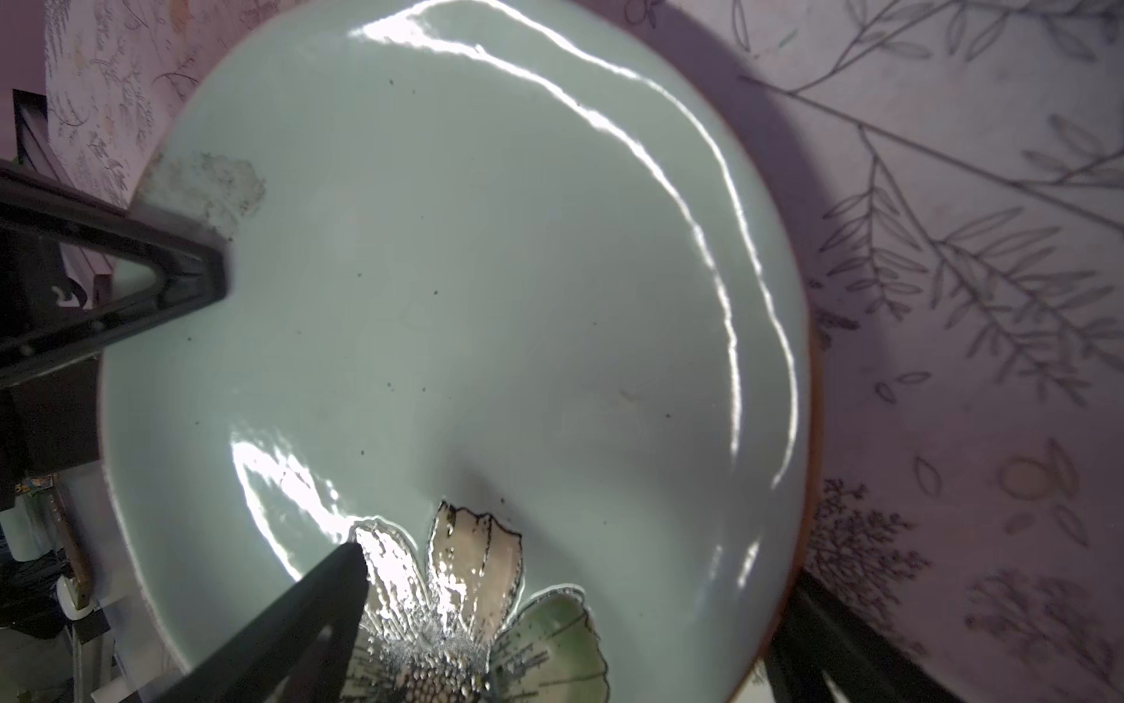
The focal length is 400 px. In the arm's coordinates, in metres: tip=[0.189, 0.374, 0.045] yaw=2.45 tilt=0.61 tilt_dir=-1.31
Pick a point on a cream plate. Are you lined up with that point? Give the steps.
Cream plate: at (509, 326)
Going straight down, the gripper lands at: (569, 545)
Gap right in the image ≈ -0.018 m
Gap up in the image ≈ 0.053 m
Image right, in the arm's axes = (cos(yaw), sin(yaw)) = (cos(2.45), sin(2.45)) = (-0.770, 0.638)
Image up, in the arm's axes = (-sin(yaw), cos(yaw)) = (-0.638, -0.770)
Move = gap right · image right + gap up · image up = -0.018 · (-0.770, 0.638) + 0.053 · (-0.638, -0.770) = (-0.020, -0.052) m
Target = tip + move = (0.189, 0.374) + (-0.020, -0.052) = (0.169, 0.322) m
Distance to move = √((-0.020)² + (-0.052)²) = 0.056 m
Lined up (within 0.02 m)? 0.056 ≥ 0.02, so no
